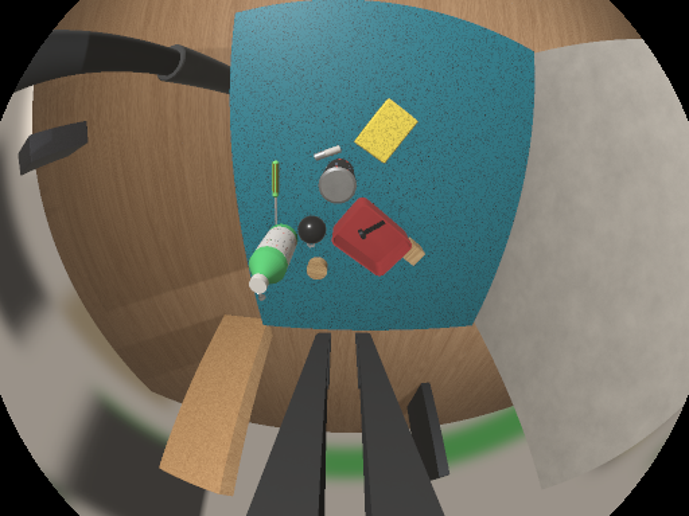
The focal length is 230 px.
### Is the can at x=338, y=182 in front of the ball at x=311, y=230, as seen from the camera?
Yes

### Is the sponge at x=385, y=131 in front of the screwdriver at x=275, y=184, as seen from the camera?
Yes

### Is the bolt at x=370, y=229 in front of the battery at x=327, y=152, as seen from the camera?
No

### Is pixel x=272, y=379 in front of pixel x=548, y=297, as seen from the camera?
No

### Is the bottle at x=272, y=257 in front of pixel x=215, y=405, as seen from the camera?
Yes

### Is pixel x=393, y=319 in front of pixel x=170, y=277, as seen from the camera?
Yes

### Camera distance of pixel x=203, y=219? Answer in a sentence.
I'd say 1.422 m.

